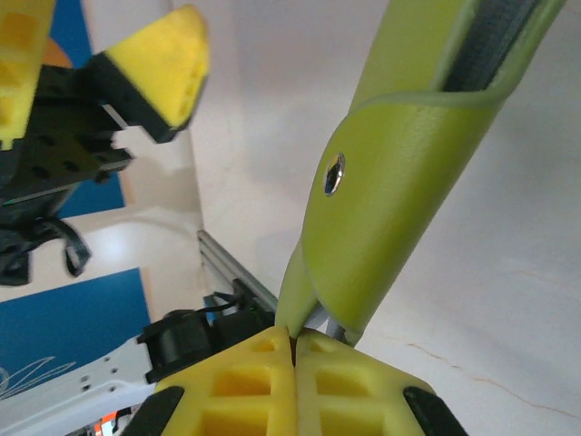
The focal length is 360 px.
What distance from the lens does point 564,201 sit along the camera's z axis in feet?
0.462

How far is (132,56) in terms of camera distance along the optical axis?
20.3cm

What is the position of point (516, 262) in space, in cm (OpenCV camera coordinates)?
(10.5, 2.1, 16.3)

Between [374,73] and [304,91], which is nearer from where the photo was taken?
[374,73]

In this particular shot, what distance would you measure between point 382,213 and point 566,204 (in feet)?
0.396

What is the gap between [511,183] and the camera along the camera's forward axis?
15.8 cm

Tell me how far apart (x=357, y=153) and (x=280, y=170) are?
0.293 meters

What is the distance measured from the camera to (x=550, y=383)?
161 mm

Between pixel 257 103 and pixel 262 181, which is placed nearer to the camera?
pixel 257 103

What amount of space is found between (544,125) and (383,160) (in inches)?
4.74

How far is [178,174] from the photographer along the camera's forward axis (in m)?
0.685

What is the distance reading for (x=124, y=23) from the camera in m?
0.581

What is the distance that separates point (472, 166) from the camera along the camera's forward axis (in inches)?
6.80

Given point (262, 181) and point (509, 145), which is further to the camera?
point (262, 181)

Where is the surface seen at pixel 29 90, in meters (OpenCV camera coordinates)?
(-0.081, -0.040, 0.110)

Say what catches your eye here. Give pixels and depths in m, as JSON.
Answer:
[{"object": "card holder", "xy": [408, 136], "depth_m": 0.058}]

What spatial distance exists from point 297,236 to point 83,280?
1.603ft

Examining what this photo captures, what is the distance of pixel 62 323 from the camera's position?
641 mm
